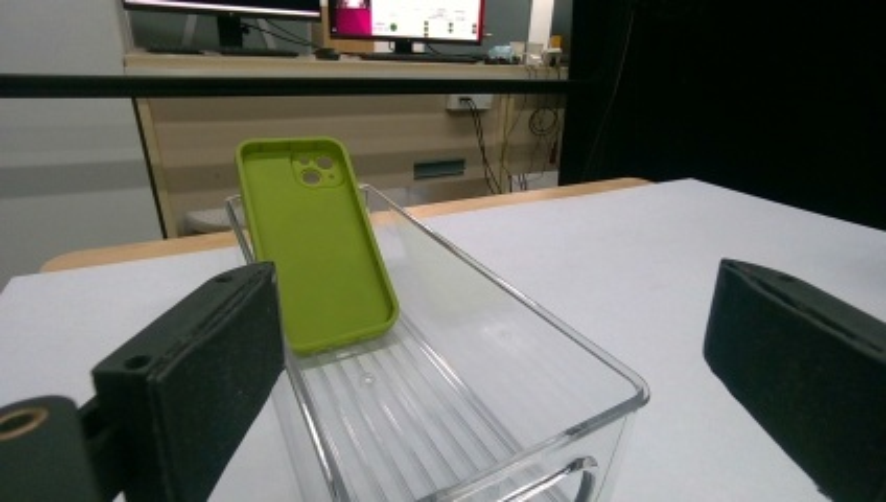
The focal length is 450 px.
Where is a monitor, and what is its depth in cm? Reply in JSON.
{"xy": [402, 21], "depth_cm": 171.0}
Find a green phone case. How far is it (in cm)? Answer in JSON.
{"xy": [312, 235], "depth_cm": 29.6}
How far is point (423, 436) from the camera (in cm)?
21.4
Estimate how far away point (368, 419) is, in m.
0.22
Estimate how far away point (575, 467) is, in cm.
13.3
